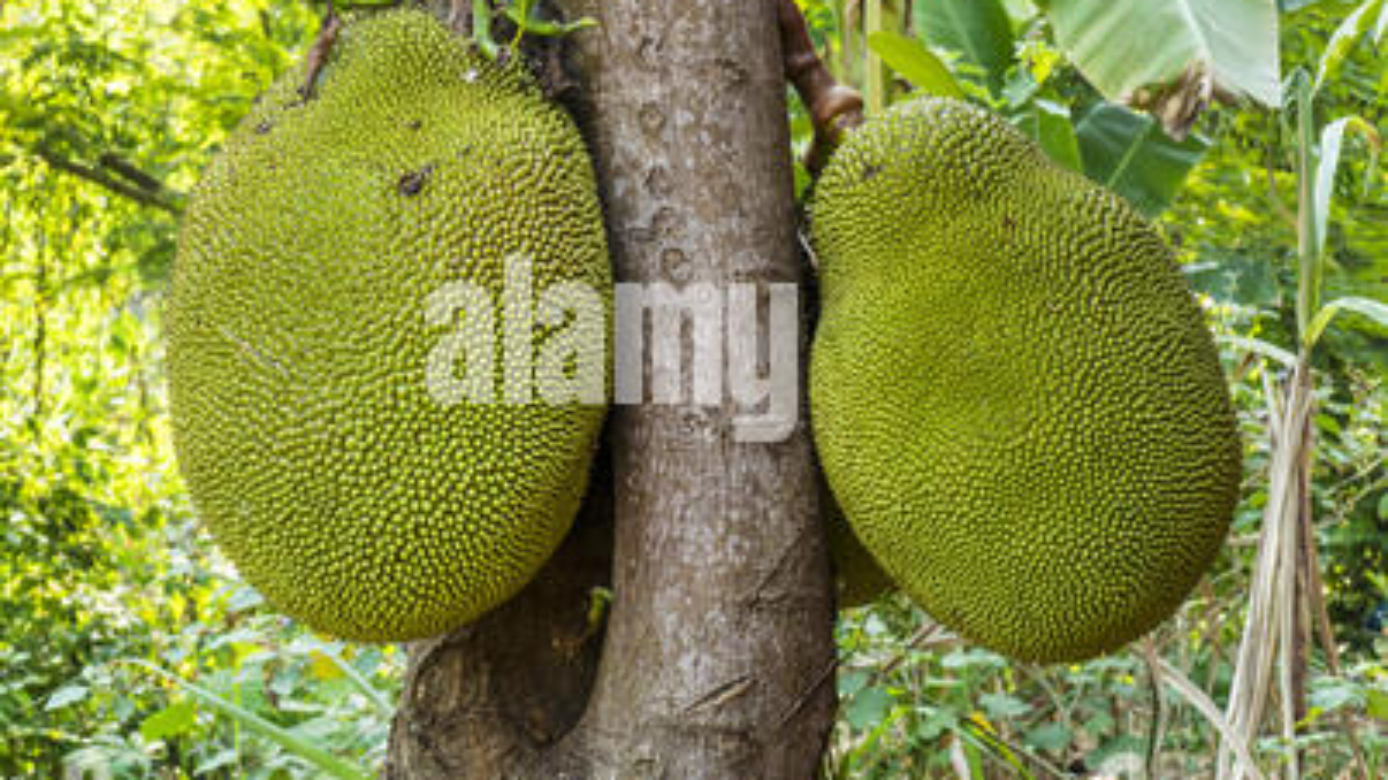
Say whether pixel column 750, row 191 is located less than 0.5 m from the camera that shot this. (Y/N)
N
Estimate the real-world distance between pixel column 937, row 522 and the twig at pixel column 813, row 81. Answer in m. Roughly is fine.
roughly 0.4 m
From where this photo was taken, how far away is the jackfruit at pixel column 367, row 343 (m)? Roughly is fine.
roughly 1.2 m
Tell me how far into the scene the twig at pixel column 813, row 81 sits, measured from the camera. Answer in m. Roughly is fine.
roughly 1.5 m
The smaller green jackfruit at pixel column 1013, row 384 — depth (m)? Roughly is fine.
roughly 1.3 m
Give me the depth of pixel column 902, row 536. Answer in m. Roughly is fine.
roughly 1.3 m
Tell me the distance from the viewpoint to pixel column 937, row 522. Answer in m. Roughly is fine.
roughly 1.3 m
